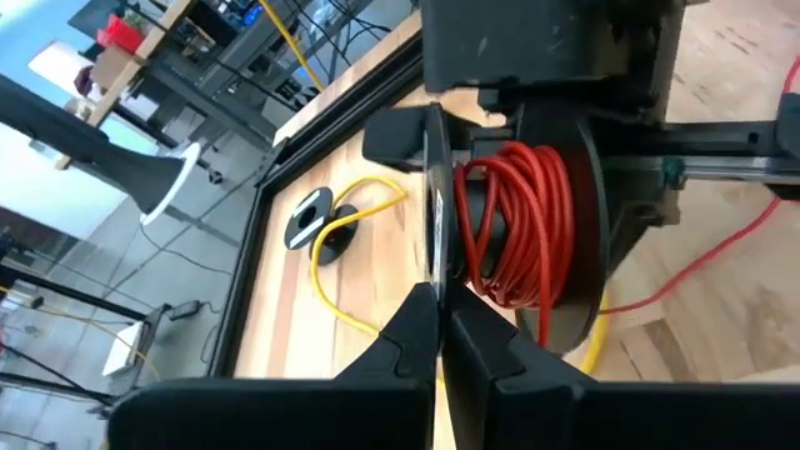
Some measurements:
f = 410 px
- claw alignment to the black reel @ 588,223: 3.6 cm right; 2.2 cm up
